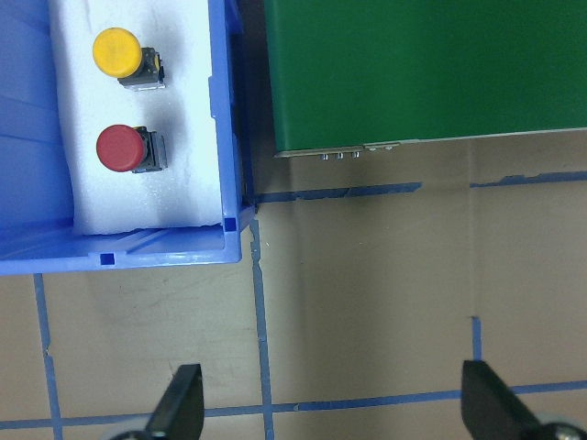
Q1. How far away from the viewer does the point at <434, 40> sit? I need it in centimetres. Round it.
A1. Around 38 cm.

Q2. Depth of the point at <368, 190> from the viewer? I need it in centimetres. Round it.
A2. Roughly 45 cm from the viewpoint.

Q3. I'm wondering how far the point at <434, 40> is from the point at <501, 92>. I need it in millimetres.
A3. ~76 mm

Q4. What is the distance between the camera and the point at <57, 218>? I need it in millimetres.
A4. Close to 408 mm.

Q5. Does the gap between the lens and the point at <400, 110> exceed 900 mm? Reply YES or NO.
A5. NO

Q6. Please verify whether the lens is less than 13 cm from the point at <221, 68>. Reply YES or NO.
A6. NO

